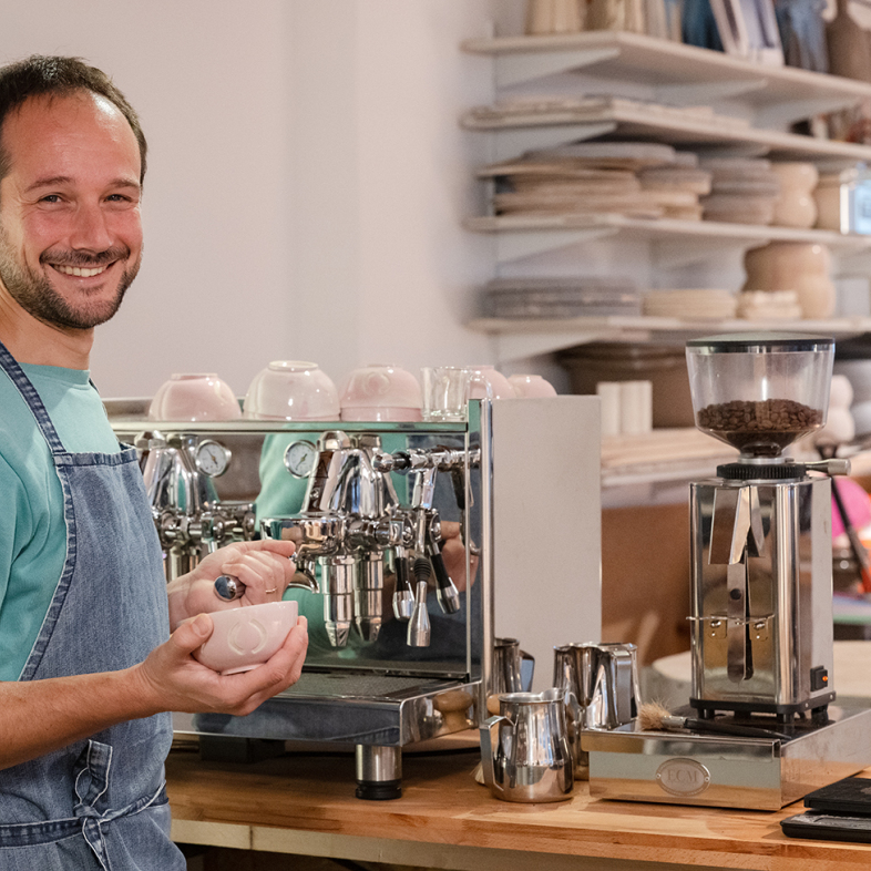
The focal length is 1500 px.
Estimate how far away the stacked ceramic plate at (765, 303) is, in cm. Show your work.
Opposite edges: (737, 305), (800, 305)
Actual size ≈ 17.6 cm
Apparent size = 800 − 737 = 63 px
Distance = focal length × actual size ÷ apparent size = 1500 × 17.6 ÷ 63 = 419.0 cm
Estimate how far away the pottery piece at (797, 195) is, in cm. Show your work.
Opposite edges: (795, 162), (795, 227)
Actual size ≈ 18.9 cm
Apparent size = 227 − 162 = 65 px
Distance = focal length × actual size ÷ apparent size = 1500 × 18.9 ÷ 65 = 436.2 cm
